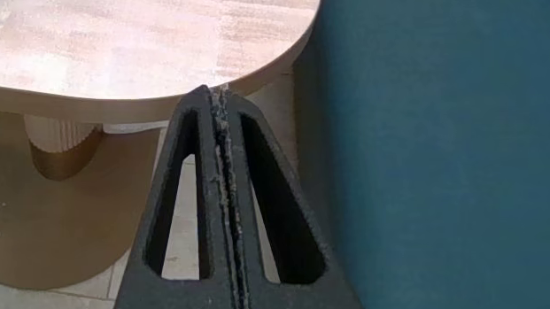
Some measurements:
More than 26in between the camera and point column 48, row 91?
No.

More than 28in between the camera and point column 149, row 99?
No.

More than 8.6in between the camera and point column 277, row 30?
Yes.

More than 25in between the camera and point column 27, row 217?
Yes.

